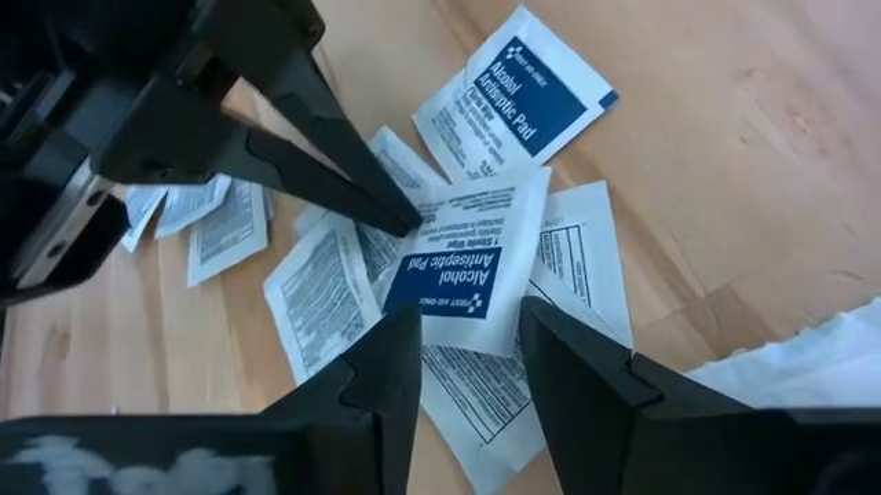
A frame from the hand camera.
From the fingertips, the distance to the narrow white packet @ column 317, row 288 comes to 0.07 metres.
